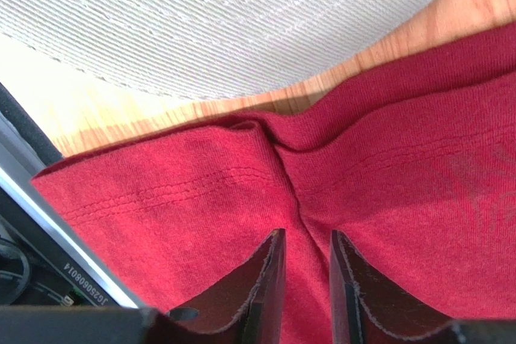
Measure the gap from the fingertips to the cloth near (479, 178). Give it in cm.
6.6cm
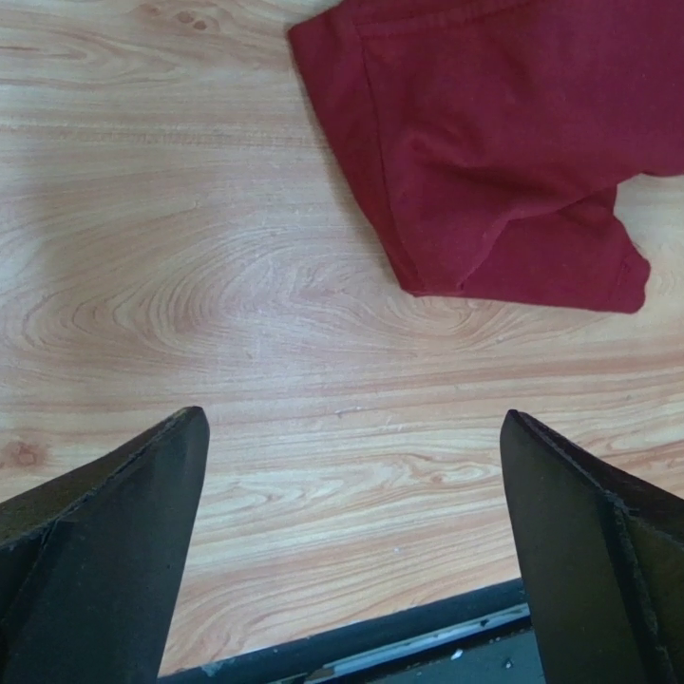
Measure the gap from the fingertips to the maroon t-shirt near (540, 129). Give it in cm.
14.7cm
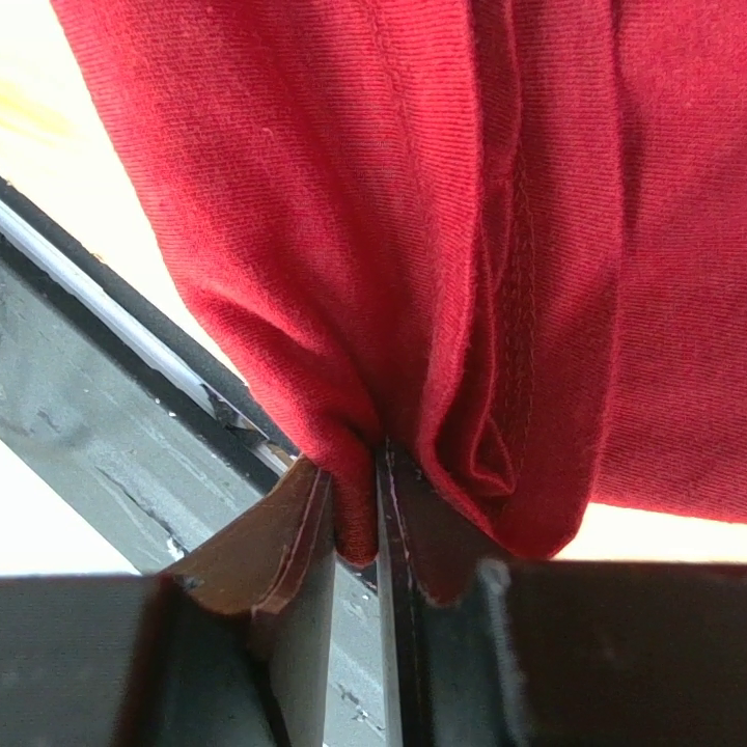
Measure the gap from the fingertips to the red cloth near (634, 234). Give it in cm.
7.3cm
